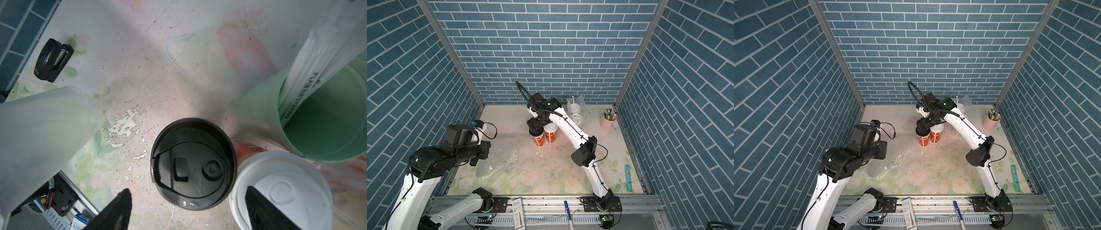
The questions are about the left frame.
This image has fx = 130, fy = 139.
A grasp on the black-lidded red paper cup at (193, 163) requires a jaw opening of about 0.079 meters.
